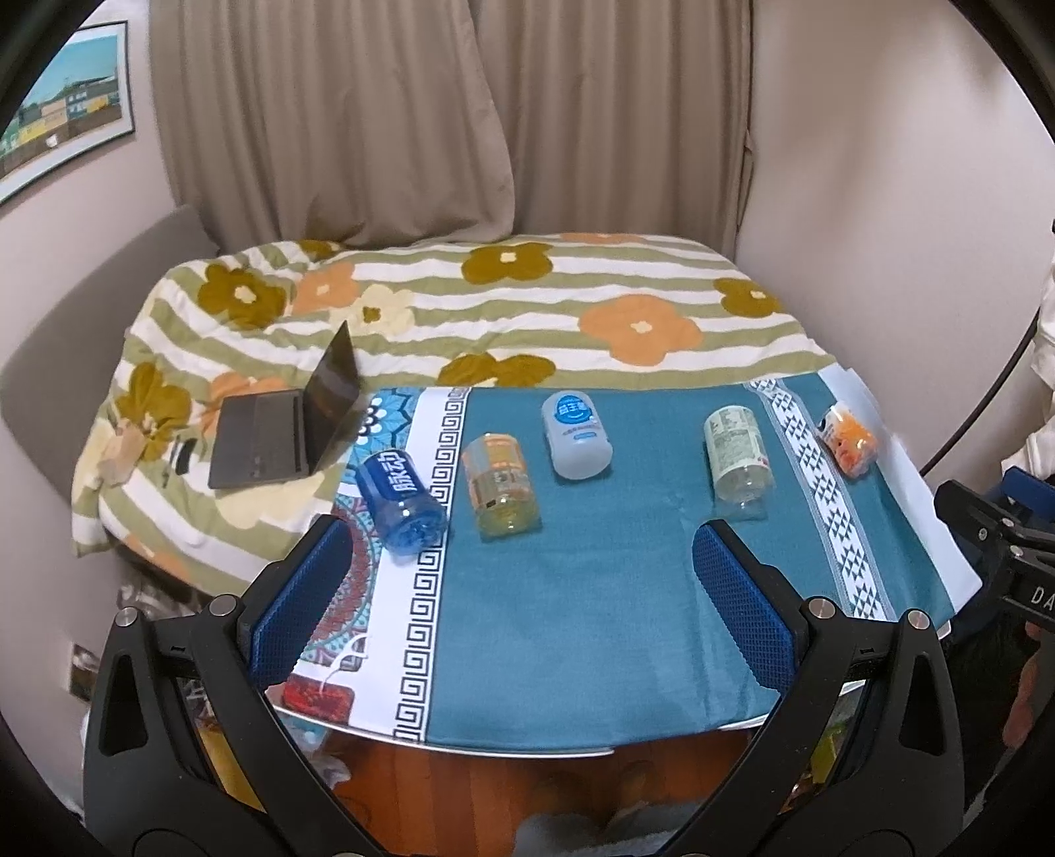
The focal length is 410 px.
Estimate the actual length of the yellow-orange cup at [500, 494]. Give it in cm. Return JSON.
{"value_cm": 9.7}
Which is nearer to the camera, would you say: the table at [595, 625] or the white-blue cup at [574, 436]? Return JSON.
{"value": "table"}
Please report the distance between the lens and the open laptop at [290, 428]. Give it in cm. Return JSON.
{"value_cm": 74.0}
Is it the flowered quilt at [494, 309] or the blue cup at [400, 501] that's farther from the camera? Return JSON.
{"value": "flowered quilt"}
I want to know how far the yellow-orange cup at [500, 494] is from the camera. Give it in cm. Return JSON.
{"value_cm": 33.7}
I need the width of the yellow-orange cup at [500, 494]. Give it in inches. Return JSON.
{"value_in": 2.2}
